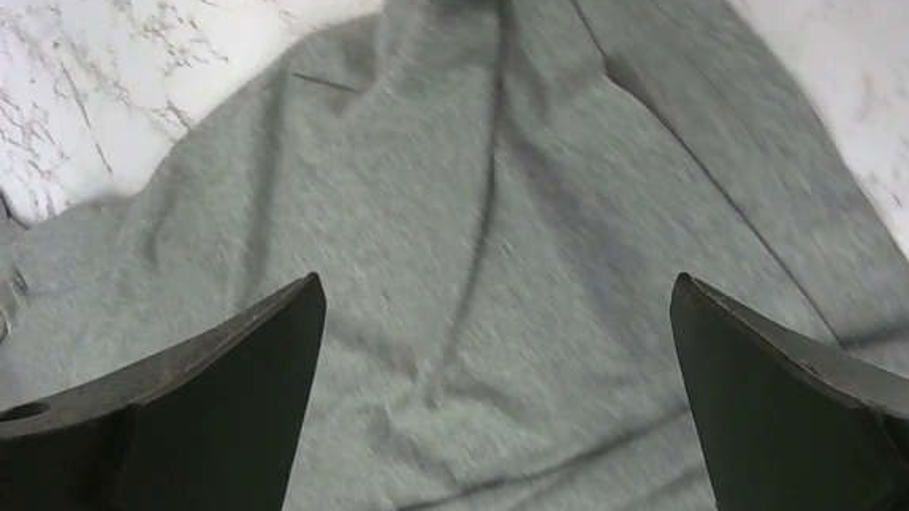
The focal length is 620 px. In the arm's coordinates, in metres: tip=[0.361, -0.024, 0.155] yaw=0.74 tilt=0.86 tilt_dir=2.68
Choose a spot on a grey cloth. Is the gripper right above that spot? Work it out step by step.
Grey cloth: at (498, 160)
Where the gripper would land: (621, 230)
Gap right in the image ≈ -0.059 m
Gap up in the image ≈ 0.032 m
Image right, in the arm's axes = (cos(yaw), sin(yaw)) = (cos(0.74), sin(0.74)) = (0.738, 0.674)
Image up, in the arm's axes = (-sin(yaw), cos(yaw)) = (-0.674, 0.738)
Move = gap right · image right + gap up · image up = -0.059 · (0.738, 0.674) + 0.032 · (-0.674, 0.738) = (-0.065, -0.016) m
Goal = tip + move = (0.361, -0.024) + (-0.065, -0.016) = (0.296, -0.040) m
Distance to move = √((-0.065)² + (-0.016)²) = 0.067 m
Lined up (within 0.02 m)? 0.067 ≥ 0.02, so no
